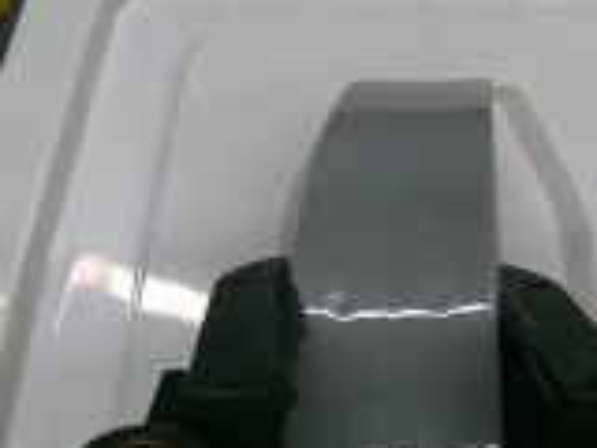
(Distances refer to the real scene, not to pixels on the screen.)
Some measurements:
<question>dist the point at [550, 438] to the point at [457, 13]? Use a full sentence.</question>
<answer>The point at [550, 438] and the point at [457, 13] sit about 12.1 cm from each other.</answer>
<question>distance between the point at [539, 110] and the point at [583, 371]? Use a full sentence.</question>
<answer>Going straight from the point at [539, 110] to the point at [583, 371] covers 9.8 cm.</answer>
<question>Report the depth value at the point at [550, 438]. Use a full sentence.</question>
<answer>The distance from the camera to the point at [550, 438] is 7.5 cm.</answer>
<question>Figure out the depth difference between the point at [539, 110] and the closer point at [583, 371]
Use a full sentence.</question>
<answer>The depth gap between the point at [583, 371] and the farther point at [539, 110] is 8.8 cm.</answer>
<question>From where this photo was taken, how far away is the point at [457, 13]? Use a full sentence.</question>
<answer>Measured from the camera, the point at [457, 13] is 17.7 cm away.</answer>
